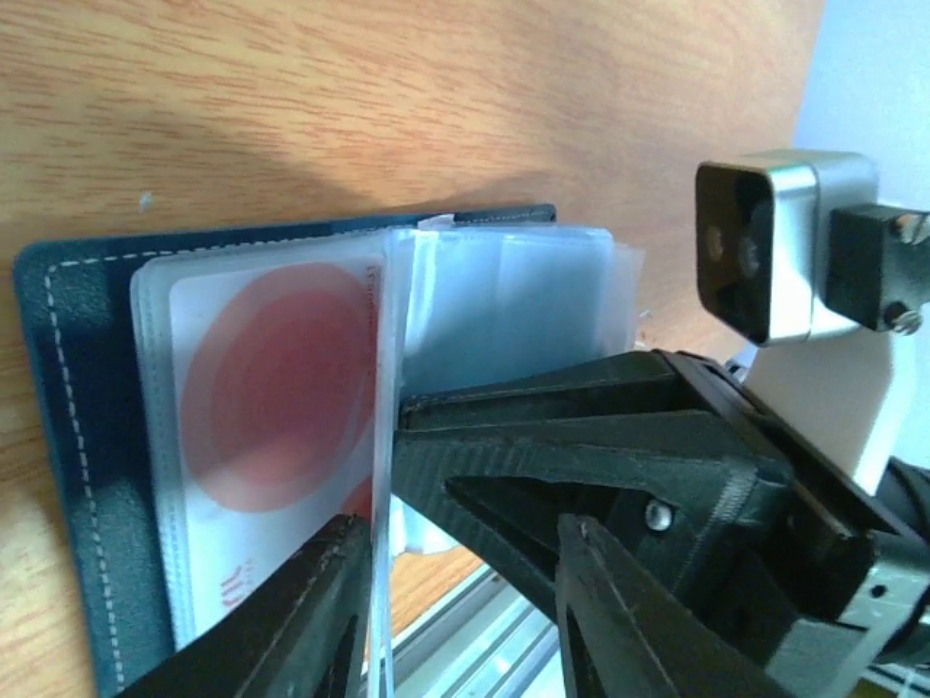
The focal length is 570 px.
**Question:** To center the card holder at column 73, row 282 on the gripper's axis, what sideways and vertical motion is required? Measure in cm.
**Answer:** left: 6.2 cm; up: 4.2 cm

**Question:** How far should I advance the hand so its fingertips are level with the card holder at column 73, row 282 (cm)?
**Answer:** 1.2 cm

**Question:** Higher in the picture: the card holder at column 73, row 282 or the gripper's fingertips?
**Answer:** the card holder at column 73, row 282

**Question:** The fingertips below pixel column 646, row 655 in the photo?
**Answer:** no

